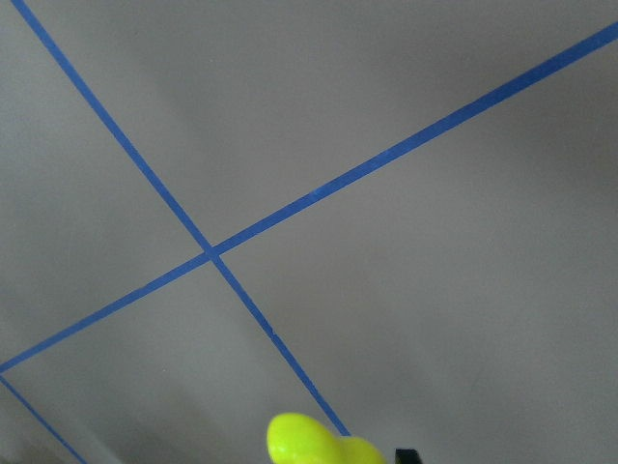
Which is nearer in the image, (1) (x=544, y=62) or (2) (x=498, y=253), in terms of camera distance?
(1) (x=544, y=62)

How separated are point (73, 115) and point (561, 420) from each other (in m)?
0.529

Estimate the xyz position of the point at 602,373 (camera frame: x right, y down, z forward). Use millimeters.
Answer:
(257, 126, 389)

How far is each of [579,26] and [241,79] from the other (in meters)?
0.237

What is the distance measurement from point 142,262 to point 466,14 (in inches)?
14.15

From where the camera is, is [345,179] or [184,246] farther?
[184,246]

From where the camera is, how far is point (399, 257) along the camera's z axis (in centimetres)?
38.5

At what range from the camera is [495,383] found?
417mm

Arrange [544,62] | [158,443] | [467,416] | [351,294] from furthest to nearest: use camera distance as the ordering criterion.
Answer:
[158,443] > [467,416] > [351,294] > [544,62]

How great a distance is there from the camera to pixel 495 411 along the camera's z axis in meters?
0.431

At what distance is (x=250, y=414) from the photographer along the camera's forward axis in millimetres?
510

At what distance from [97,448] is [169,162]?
1.465ft

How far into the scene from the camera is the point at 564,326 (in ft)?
1.239

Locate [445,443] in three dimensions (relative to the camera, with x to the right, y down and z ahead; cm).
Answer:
(14.2, 22.1, 46.2)

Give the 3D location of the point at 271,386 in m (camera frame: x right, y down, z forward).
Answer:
(-0.041, 0.169, 0.483)

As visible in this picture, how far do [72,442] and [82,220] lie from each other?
36.1cm

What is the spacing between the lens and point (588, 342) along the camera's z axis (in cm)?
37.9

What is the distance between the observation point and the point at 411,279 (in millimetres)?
391

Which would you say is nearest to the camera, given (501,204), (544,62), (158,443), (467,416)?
(544,62)

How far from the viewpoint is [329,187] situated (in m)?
0.372

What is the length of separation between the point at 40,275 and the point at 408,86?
1.421ft

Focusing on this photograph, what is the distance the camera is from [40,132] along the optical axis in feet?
1.347

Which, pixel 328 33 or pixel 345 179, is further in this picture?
pixel 345 179
